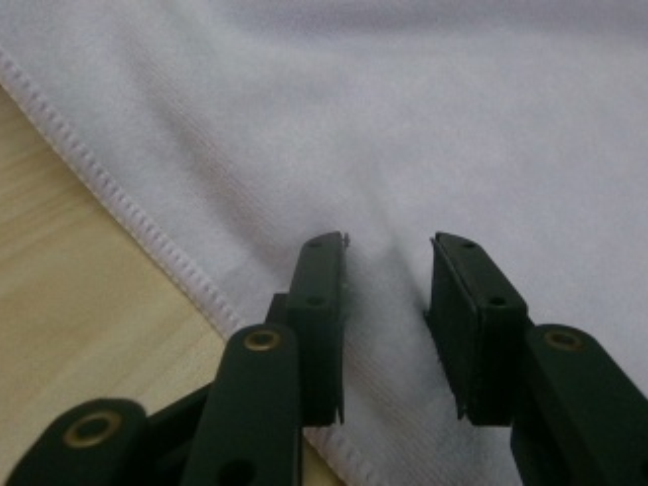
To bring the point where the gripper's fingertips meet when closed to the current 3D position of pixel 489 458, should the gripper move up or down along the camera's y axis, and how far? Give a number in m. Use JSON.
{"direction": "down", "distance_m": 0.036}

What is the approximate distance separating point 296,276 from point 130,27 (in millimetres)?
91

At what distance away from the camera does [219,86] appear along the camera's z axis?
0.403 ft

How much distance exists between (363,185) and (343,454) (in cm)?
6.6

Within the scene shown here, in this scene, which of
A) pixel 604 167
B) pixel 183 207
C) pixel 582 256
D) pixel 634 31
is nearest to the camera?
pixel 183 207

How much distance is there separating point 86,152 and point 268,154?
4.1 centimetres

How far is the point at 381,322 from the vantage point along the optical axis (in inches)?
3.77

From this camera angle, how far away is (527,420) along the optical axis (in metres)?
0.067

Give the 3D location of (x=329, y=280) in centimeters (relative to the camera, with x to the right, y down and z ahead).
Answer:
(0.1, 0.7, 8.2)

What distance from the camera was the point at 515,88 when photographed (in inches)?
6.59

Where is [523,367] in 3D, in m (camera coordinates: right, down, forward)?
(0.032, 0.020, 0.068)

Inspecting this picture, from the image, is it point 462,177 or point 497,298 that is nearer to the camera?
point 497,298

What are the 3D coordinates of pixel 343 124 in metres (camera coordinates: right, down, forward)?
(0.006, -0.036, 0.132)

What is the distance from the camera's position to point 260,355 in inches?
2.62

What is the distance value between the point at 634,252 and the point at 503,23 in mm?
113

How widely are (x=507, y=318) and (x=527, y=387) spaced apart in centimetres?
1.1

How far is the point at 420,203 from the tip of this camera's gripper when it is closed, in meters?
0.023

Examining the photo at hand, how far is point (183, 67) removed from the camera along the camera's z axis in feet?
0.399

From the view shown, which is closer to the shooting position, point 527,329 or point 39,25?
point 527,329

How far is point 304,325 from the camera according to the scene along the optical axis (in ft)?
0.241

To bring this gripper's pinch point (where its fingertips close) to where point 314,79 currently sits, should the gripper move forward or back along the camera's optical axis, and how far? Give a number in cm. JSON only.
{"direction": "forward", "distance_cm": 2.8}

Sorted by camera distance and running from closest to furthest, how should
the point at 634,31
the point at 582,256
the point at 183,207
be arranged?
1. the point at 183,207
2. the point at 582,256
3. the point at 634,31

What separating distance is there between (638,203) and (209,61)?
152mm

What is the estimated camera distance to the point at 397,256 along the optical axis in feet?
0.348

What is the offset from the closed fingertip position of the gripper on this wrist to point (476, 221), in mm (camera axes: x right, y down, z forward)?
(28, -14, 11)

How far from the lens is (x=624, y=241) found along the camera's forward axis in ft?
0.442

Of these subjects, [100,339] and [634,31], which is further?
[634,31]
